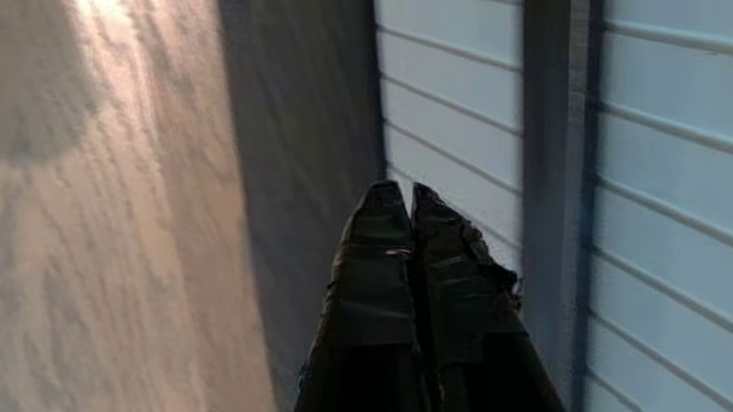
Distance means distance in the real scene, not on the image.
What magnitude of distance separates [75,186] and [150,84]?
7.0 centimetres

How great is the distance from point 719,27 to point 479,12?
3.75 inches

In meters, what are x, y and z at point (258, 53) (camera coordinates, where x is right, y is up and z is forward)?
(-0.061, 0.085, 0.441)

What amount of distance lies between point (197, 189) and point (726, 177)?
0.325 meters

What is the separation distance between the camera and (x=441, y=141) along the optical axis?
30.0 centimetres

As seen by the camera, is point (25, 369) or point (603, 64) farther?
point (25, 369)

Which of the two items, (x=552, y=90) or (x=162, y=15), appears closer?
(x=552, y=90)

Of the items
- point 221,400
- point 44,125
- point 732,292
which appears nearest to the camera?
point 732,292

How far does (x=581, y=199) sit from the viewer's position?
0.224 meters

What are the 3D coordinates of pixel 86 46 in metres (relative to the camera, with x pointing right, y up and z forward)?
(-0.147, 0.083, 0.405)

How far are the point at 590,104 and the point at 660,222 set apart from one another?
0.121 feet

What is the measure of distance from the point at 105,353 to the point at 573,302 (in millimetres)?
324

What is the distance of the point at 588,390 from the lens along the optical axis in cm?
24.6

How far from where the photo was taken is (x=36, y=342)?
444 millimetres

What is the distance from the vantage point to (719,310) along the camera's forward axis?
18.9 cm

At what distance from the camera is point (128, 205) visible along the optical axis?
1.438 feet

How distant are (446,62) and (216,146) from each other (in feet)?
0.659

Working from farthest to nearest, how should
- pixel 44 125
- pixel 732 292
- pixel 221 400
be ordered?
pixel 221 400
pixel 44 125
pixel 732 292

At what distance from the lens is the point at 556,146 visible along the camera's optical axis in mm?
218

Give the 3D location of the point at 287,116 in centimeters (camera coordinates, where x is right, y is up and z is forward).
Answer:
(-4.7, 5.2, 45.8)

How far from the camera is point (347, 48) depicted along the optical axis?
0.459 meters

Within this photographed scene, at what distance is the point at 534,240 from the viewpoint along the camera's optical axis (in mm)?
237
